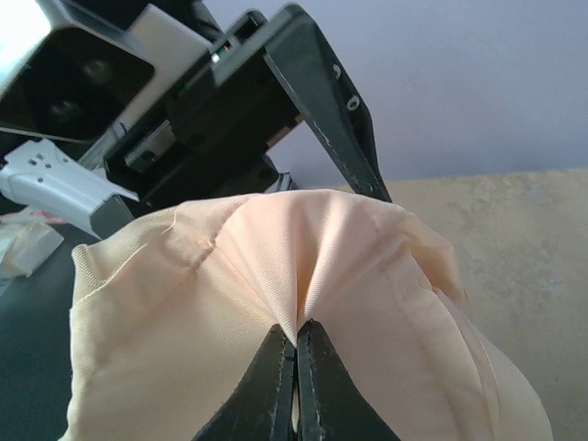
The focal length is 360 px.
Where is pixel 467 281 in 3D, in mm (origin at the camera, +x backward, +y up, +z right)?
(-449, -79, 217)

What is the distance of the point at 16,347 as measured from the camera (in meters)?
0.517

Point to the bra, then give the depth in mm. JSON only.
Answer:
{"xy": [230, 303], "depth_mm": 134}

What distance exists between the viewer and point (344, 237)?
0.393ft

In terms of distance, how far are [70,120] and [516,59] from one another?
573mm

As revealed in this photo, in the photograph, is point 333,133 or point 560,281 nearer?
point 333,133

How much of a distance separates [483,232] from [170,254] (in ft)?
1.561

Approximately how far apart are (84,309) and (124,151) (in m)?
0.073

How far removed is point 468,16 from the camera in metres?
0.471

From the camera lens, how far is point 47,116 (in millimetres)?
115

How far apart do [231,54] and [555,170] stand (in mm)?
603

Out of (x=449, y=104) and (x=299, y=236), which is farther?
(x=449, y=104)

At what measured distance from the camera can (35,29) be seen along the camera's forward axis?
9.3 cm

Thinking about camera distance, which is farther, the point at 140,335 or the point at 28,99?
the point at 140,335

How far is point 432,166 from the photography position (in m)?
0.637

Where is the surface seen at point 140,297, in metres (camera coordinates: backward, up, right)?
(-0.135, -0.030, -0.058)

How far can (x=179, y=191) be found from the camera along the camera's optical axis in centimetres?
17.7

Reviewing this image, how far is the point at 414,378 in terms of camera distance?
0.422ft
